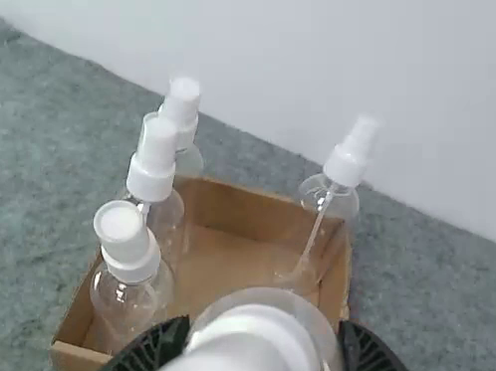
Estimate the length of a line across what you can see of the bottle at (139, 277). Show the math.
Physical size ≈ 4.1 cm
Edges: (94, 277), (172, 277)
Size in pixels = 172 - 94 = 78 px
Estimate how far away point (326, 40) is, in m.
0.39
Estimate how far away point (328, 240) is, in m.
0.34
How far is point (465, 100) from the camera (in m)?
0.38
